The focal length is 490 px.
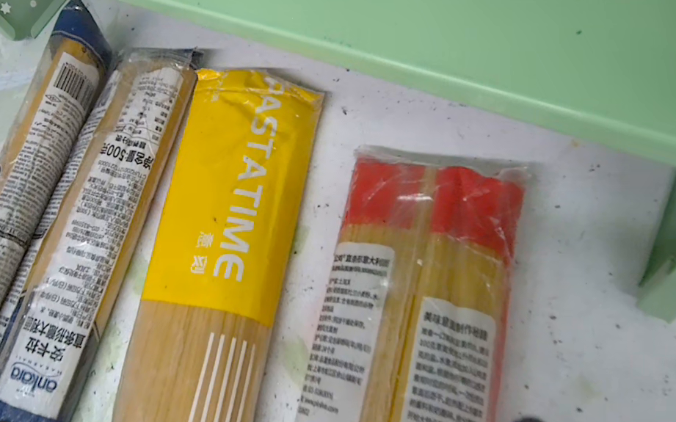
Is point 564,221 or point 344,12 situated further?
point 564,221

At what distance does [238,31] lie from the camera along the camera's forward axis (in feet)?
0.64

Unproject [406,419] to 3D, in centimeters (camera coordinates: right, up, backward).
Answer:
(2.5, -7.8, -21.4)

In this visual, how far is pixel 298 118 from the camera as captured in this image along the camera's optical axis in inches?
11.75

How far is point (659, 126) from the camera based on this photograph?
5.60 inches

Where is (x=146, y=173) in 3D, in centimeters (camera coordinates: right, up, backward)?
(-12.4, 2.2, -30.2)

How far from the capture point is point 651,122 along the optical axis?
0.14 m

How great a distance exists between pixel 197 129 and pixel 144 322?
4.42 inches

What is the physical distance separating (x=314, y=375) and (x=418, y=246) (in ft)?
0.24

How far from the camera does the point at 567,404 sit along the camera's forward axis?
0.779ft

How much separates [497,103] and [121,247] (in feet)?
0.75

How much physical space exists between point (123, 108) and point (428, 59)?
232mm

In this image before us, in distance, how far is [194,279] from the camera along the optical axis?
254mm

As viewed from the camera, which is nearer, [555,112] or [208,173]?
[555,112]

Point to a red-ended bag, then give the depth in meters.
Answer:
(420,310), 0.228 meters

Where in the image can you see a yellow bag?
[230,246]

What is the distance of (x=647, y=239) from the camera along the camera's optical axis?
10.12 inches

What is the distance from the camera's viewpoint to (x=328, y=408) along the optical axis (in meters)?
0.22

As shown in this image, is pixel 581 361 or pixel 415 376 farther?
pixel 581 361
